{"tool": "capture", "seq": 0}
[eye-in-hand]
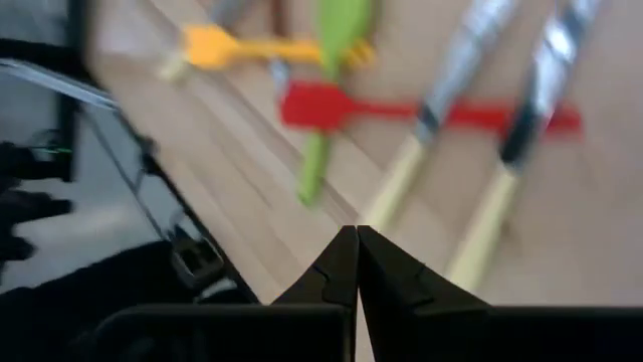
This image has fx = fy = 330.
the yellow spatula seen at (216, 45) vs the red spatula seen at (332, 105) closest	the red spatula
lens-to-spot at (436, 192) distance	24.1 centimeters
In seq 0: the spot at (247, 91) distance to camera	33.9 centimeters
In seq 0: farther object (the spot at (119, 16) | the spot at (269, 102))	the spot at (119, 16)
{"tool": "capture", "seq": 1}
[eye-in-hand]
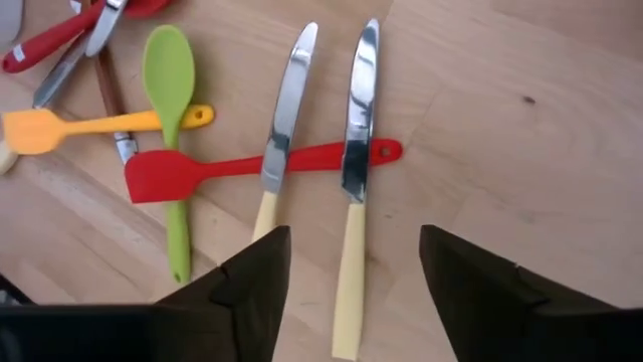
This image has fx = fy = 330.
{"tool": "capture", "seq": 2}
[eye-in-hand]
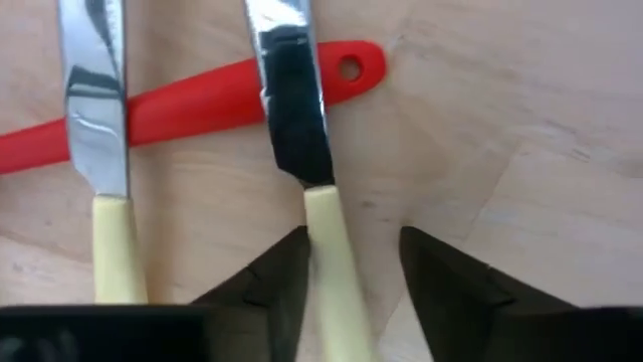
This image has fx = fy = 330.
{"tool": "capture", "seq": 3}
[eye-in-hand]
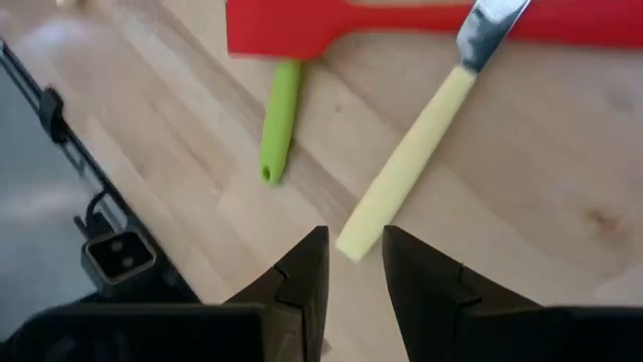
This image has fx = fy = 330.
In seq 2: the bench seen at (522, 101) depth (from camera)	10.0 centimeters
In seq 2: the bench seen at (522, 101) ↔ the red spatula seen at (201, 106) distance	9.7 centimeters
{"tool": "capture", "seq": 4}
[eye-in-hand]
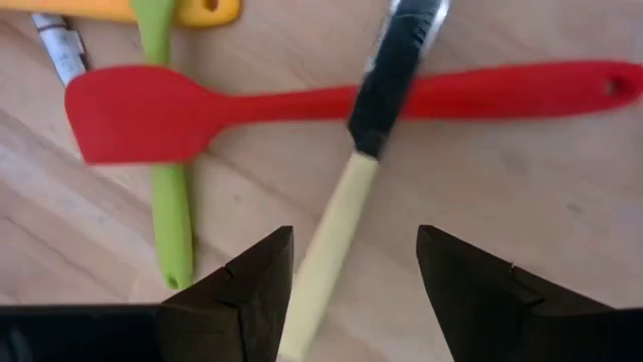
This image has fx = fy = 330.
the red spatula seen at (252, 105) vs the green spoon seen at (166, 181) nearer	the red spatula
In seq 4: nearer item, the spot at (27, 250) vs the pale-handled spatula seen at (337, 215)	the pale-handled spatula seen at (337, 215)
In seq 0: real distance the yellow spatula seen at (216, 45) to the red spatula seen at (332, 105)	14.7 centimeters
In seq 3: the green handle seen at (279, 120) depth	18.8 centimeters
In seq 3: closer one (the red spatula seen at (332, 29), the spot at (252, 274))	the red spatula seen at (332, 29)
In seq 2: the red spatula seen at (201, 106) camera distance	9.2 centimeters
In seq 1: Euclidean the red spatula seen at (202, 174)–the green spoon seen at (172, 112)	5.2 centimeters
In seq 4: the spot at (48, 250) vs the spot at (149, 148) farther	the spot at (48, 250)
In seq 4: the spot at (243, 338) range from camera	6.0 centimeters
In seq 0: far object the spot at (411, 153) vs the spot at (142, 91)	the spot at (142, 91)
